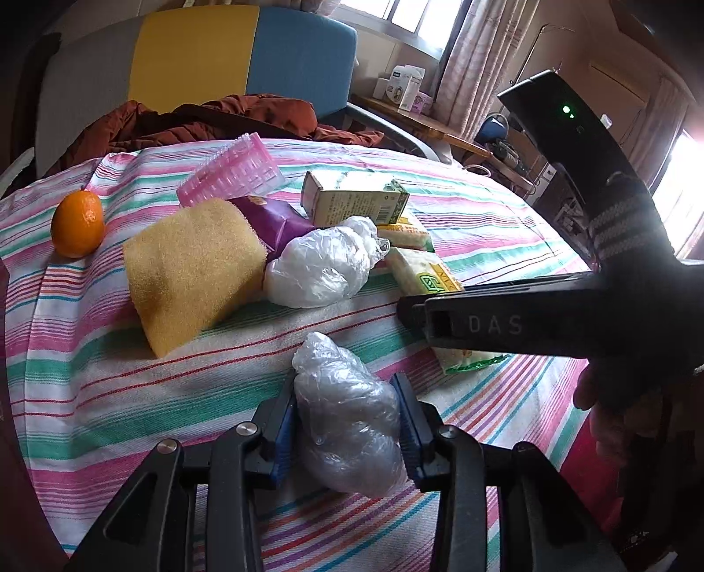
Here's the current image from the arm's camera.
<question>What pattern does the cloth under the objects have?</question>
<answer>Stripes</answer>
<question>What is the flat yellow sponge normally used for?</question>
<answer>Cleaning</answer>
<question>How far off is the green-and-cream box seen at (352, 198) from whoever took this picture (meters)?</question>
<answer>0.167m</answer>
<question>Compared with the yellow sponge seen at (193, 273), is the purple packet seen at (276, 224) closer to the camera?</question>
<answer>no</answer>
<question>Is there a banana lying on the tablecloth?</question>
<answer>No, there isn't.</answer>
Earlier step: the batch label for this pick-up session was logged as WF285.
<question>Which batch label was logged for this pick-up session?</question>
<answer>The batch label logged was WF285.</answer>
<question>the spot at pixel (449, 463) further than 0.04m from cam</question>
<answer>yes</answer>
